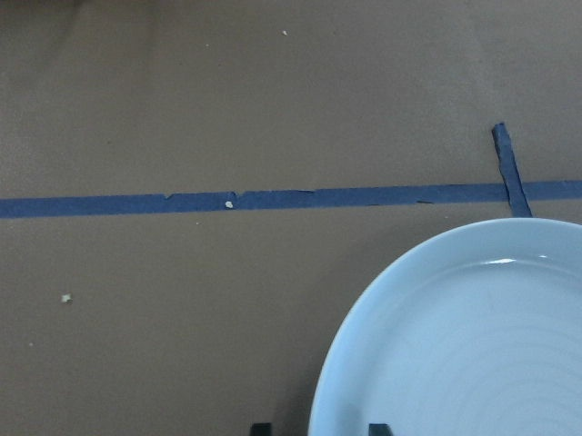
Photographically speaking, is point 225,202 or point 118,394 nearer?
point 118,394

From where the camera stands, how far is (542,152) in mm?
220

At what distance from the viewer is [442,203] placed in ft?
0.67

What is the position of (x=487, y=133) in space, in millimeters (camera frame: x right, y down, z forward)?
(104, -46, 223)

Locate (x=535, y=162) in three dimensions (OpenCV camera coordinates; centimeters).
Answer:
(12.6, -3.0, 21.7)

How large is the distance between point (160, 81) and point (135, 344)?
5.35 inches

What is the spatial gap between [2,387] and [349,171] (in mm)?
174

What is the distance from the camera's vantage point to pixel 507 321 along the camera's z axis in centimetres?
17.8

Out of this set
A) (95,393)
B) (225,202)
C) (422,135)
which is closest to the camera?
(95,393)

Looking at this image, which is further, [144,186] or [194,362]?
[144,186]

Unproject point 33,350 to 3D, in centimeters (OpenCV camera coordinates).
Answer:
(-10.4, 5.2, 17.0)

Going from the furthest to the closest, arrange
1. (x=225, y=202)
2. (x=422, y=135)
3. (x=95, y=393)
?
(x=422, y=135), (x=225, y=202), (x=95, y=393)

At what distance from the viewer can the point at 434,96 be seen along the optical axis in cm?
23.1

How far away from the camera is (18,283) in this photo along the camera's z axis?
0.18 meters

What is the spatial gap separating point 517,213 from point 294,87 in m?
0.13

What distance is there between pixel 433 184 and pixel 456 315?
66 mm

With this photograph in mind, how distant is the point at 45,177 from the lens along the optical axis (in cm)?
20.0

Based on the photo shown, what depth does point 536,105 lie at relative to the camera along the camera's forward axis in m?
0.23

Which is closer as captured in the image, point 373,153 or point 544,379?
point 544,379

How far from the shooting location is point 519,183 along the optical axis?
0.693ft

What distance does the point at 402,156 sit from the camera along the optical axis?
21.5cm

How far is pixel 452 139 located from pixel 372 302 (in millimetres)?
106

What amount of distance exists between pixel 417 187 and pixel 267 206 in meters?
0.07
